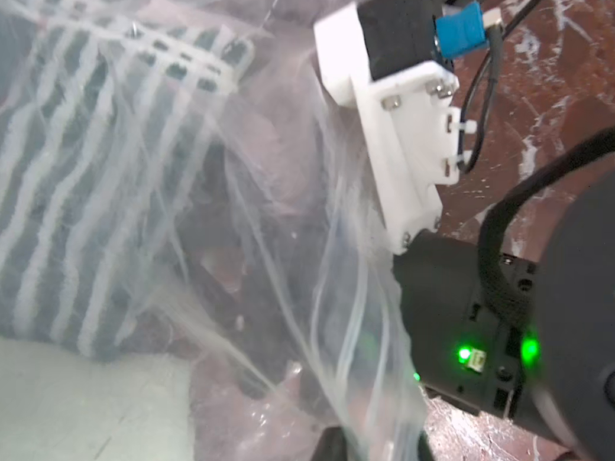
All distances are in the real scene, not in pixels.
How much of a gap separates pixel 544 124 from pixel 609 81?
0.286 ft

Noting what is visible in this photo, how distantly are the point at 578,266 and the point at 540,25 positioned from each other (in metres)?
0.35

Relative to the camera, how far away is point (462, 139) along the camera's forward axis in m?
0.15

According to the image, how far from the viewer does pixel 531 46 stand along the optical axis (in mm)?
312

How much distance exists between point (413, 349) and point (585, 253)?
0.09m

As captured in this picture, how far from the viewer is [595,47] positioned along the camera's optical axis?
0.32 meters

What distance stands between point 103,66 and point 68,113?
0.110 feet

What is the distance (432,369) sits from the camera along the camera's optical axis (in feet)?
0.45

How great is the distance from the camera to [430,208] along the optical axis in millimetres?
163

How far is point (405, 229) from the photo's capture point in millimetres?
152

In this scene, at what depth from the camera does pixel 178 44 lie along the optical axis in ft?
0.85

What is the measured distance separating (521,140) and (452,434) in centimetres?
21.3

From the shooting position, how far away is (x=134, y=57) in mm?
255

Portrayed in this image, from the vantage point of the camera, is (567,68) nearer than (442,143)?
No

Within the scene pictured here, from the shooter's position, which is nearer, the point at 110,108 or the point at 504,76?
the point at 110,108

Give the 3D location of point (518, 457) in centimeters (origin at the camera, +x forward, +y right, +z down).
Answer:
(25.4, 14.5, 14.5)

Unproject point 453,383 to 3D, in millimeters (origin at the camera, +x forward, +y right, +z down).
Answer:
(135, 52, 51)

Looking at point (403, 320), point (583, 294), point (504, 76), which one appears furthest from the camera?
point (504, 76)

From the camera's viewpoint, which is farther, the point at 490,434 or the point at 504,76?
the point at 504,76

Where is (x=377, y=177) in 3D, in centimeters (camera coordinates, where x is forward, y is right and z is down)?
(14.9, 2.8, -1.9)

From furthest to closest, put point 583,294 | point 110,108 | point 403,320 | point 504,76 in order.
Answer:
point 504,76, point 110,108, point 403,320, point 583,294

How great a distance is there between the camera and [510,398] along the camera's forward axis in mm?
126

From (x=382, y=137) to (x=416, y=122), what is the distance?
0.01 m
